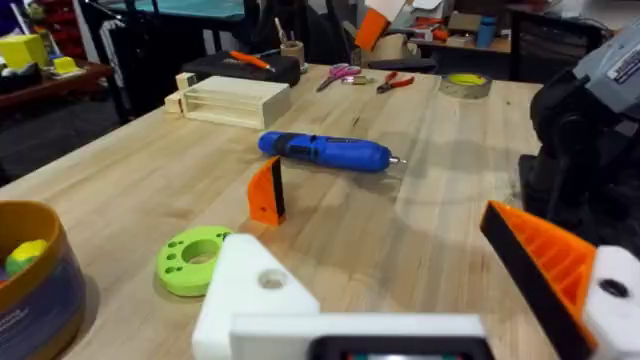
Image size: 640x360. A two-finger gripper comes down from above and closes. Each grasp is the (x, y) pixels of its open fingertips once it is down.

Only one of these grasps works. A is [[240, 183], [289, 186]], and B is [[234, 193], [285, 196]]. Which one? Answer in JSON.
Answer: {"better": "A", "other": "slips"}

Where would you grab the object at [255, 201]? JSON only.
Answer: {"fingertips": [[237, 195], [299, 176]]}

